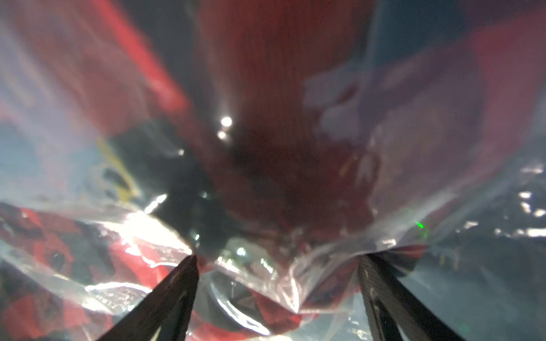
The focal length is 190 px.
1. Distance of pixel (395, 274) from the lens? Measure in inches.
3.4 in from the camera.
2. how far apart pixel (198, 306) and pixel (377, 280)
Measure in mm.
Best guess: 106 mm.
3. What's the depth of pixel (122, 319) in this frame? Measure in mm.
Looks like 62 mm.
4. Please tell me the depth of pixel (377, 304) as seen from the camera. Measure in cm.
It's roughly 8.4 cm from the lens.
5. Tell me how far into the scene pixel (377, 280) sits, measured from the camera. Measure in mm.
I'd estimate 81 mm.
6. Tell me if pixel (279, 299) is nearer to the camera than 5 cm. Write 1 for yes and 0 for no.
0
